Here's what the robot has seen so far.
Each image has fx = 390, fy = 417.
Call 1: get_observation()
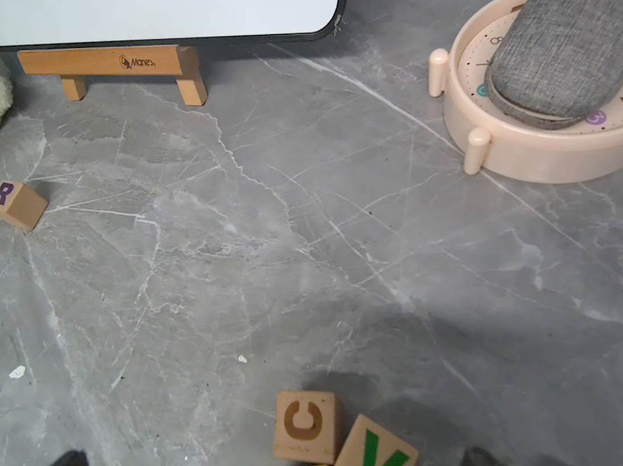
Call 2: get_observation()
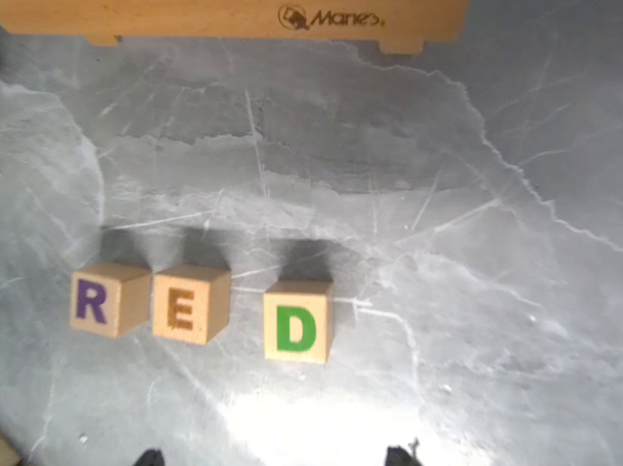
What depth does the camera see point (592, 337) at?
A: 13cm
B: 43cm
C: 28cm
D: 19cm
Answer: D
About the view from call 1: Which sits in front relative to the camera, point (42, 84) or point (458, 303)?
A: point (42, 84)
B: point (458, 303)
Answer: B
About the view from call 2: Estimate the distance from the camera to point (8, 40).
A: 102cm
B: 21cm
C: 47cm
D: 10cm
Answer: B
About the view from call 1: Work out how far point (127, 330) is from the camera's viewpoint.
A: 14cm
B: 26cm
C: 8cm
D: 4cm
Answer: B
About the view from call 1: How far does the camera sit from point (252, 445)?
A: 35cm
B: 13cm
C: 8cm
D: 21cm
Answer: D
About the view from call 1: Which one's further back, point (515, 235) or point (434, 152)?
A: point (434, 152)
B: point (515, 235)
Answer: A
